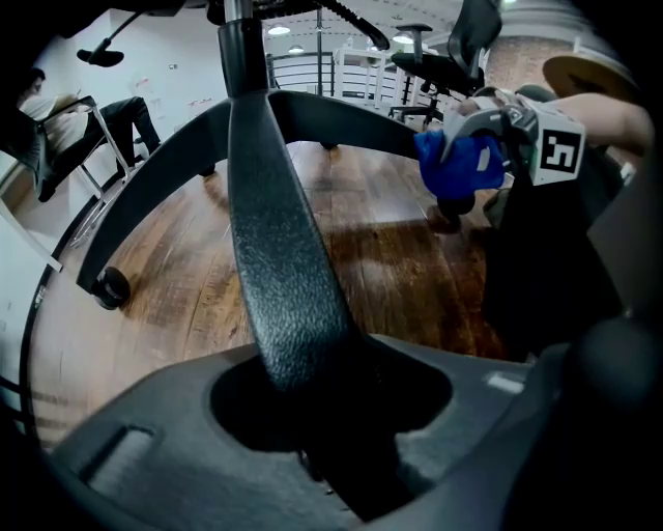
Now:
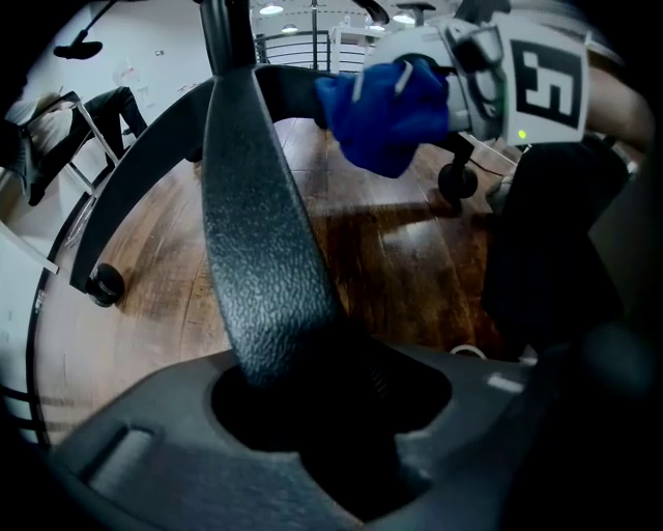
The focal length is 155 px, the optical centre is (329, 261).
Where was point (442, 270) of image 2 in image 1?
[442, 283]
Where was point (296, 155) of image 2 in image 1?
[302, 174]
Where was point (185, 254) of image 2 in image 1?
[194, 264]
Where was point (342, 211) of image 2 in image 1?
[345, 227]
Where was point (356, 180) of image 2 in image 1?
[359, 200]
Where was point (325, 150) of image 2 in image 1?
[329, 170]
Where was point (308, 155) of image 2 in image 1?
[313, 174]
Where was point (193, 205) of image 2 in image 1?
[202, 218]
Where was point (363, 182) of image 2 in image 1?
[365, 200]
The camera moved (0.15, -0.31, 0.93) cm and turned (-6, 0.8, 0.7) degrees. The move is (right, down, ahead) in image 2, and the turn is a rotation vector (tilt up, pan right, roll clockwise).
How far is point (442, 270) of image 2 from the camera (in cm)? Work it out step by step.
In image 1: (442, 283)
Lens distortion: too large to triangulate
Depth: about 16.8 cm
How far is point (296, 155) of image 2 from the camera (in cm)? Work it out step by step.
In image 1: (302, 174)
Lens distortion: too large to triangulate
Depth: about 28.0 cm
